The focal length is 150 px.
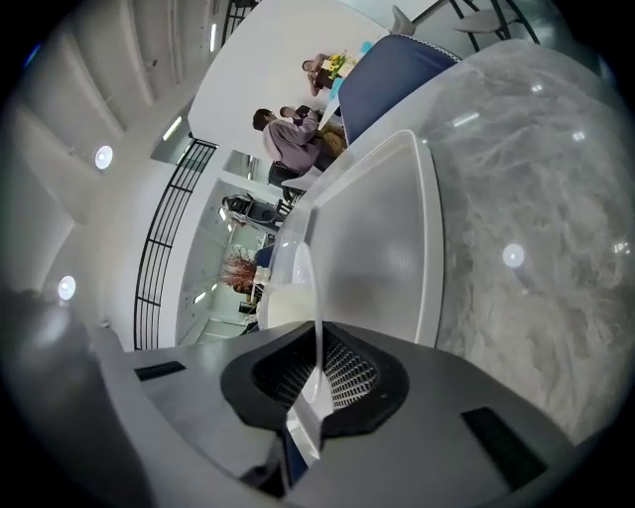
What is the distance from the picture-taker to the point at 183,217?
278.4cm

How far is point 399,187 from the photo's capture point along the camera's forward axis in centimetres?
14.7

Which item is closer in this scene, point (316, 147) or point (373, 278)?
point (373, 278)

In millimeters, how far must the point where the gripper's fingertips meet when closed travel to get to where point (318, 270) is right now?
152

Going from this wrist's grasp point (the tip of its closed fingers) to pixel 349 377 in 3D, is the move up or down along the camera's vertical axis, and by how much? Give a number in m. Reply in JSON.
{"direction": "down", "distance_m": 0.021}

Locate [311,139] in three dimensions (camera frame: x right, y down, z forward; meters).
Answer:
(-0.073, -0.886, 1.052)

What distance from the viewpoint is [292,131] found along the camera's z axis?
964mm

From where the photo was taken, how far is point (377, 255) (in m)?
0.15

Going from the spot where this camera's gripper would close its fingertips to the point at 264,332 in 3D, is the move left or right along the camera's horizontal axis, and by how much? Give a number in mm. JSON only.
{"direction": "left", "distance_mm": 27}

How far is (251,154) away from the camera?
3.27 meters

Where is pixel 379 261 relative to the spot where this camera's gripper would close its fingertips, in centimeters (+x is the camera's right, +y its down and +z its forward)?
(6.8, -4.0, 4.0)

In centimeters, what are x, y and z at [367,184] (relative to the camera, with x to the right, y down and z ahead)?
(6.9, -9.5, 20.4)

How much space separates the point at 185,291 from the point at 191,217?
1.80m

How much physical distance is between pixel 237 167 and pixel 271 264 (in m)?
4.46

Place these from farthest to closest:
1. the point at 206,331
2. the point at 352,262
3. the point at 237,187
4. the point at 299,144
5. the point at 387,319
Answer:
the point at 206,331, the point at 237,187, the point at 299,144, the point at 352,262, the point at 387,319

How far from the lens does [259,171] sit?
414.6cm

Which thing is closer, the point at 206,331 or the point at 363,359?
the point at 363,359

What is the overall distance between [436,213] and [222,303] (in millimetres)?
6032

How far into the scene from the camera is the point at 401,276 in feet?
0.39

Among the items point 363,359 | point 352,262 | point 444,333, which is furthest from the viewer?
point 352,262

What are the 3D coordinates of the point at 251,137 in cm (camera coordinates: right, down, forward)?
(-153.2, -249.9, 272.3)

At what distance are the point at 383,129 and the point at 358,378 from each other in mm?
345

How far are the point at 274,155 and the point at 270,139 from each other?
5.89 inches

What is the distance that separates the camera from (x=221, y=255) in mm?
4555

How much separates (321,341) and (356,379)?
0.121 feet

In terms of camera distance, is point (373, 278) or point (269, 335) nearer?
point (269, 335)

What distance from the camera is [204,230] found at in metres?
3.31
